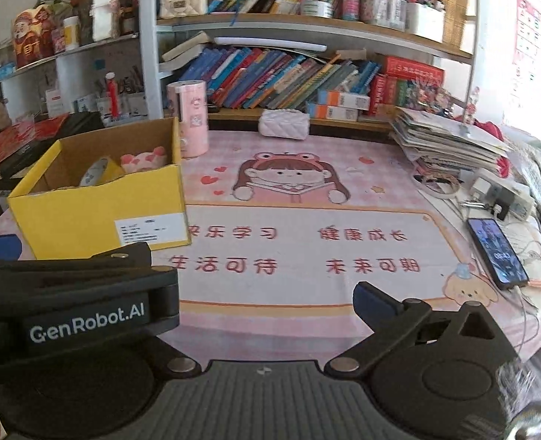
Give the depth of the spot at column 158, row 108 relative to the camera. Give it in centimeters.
71 cm
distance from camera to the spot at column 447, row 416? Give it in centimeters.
4 cm
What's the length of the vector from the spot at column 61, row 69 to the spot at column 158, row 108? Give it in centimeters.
47 cm
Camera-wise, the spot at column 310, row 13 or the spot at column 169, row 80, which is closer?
the spot at column 310, row 13
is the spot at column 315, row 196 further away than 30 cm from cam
yes
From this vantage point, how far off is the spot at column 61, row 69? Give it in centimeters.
67 cm
